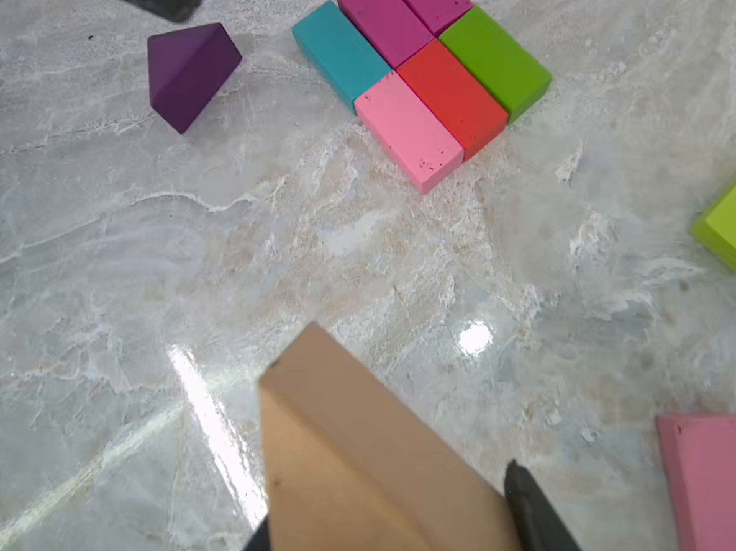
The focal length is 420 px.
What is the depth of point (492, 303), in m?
0.212
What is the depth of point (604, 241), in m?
0.217
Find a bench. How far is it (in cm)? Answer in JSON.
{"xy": [40, 262], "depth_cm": 23.2}
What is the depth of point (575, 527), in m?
0.186
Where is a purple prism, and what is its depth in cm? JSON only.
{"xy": [192, 69], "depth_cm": 23.0}
